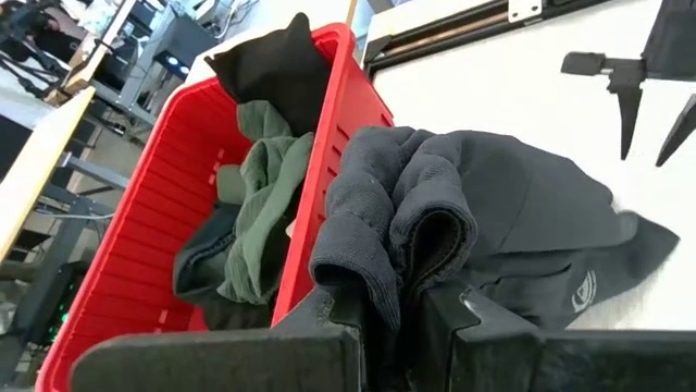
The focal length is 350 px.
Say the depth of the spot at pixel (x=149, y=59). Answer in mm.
Its depth is about 2939 mm.
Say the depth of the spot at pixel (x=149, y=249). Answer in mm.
Its depth is about 628 mm.
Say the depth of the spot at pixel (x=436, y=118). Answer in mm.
Its depth is about 629 mm.
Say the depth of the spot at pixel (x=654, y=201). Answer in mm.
Its depth is about 394 mm.
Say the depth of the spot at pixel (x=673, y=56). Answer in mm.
Its depth is about 305 mm.
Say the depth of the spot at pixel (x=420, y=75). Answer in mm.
Its depth is about 702 mm.
